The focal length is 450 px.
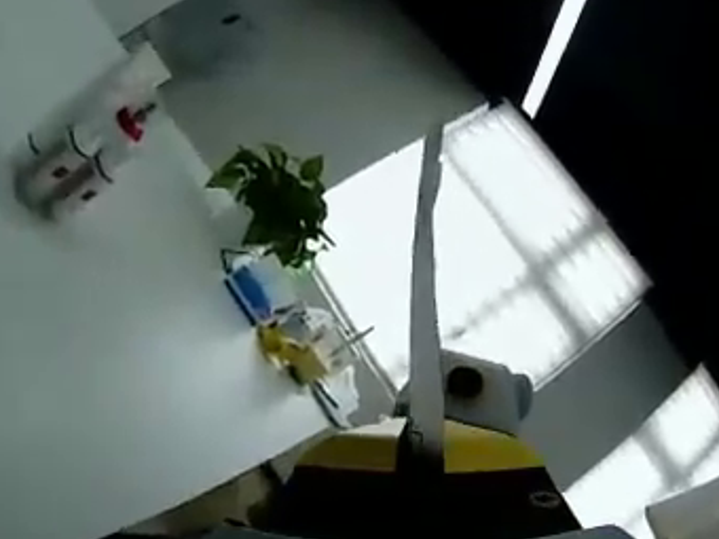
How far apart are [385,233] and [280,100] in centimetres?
119.0

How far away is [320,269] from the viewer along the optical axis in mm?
2720

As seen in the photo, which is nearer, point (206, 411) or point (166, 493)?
point (166, 493)

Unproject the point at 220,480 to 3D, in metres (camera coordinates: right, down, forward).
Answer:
(-0.155, 0.232, 0.435)

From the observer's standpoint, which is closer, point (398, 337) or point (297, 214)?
point (297, 214)

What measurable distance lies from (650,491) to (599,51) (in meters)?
2.916

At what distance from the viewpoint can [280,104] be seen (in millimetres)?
2900

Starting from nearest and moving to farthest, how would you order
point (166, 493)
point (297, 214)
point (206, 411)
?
point (166, 493) < point (206, 411) < point (297, 214)

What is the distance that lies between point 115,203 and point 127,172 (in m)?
0.149

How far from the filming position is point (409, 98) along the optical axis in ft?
9.602

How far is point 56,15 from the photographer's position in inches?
22.78

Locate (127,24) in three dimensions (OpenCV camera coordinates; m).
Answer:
(-1.594, -1.534, 2.344)

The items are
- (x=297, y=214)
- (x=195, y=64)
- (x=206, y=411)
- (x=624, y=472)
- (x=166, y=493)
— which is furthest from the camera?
(x=195, y=64)

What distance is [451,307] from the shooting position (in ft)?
8.683

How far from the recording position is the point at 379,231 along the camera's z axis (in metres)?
2.768

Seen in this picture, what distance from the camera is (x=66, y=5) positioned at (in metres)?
0.653

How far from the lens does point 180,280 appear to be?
0.724 m

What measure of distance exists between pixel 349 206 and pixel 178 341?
229.9 cm

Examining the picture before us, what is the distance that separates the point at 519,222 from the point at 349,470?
9.409 ft

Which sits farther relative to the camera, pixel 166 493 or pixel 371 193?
pixel 371 193

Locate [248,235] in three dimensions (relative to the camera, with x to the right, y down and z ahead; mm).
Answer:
(-298, -85, 1174)

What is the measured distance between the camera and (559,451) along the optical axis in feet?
7.880

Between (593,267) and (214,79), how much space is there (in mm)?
2965
